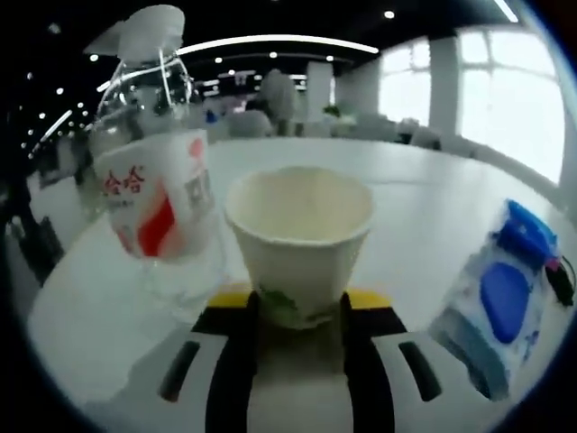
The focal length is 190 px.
the white paper cup at x=299, y=230 depth value (centimeters) = 11
pixel x=222, y=301 depth value (centimeters) = 9
pixel x=283, y=280 depth value (centimeters) = 7
